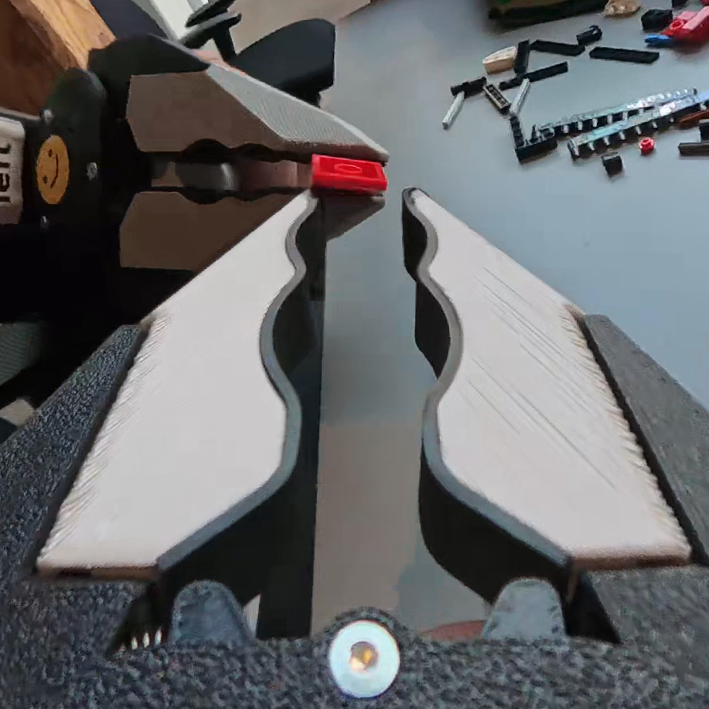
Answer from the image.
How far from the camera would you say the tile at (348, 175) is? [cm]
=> 14 centimetres
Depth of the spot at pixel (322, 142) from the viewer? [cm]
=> 15 centimetres
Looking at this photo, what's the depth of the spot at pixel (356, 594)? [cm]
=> 23 centimetres
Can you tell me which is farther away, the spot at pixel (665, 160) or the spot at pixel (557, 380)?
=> the spot at pixel (665, 160)
